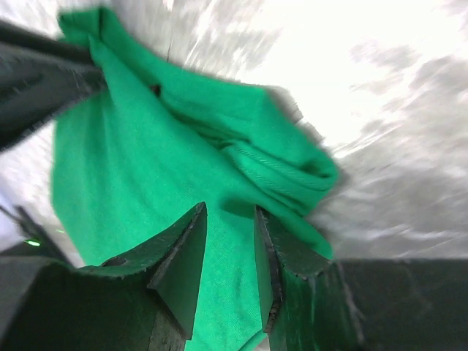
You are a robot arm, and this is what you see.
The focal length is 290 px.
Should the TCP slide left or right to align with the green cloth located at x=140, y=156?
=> left
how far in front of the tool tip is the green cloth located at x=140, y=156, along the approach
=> Roughly 5.0 centimeters ahead of the tips.
